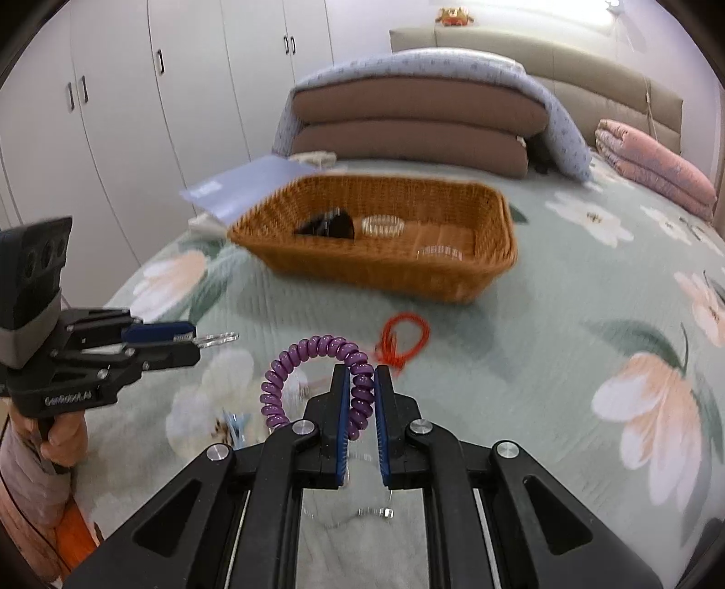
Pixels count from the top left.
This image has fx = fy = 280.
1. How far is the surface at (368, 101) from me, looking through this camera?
Looks like 544 mm.
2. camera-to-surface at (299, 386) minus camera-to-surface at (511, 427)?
The surface at (299, 386) sits 45 mm further back.
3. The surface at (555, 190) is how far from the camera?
Roughly 469 mm from the viewpoint.
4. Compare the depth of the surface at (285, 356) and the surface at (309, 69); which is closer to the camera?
The surface at (285, 356) is nearer the lens.
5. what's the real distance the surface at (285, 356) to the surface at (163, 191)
Around 1200 mm.
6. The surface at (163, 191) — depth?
Around 897 mm.
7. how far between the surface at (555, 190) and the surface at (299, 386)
612 mm
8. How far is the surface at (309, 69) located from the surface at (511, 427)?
Best guess: 2010 mm.
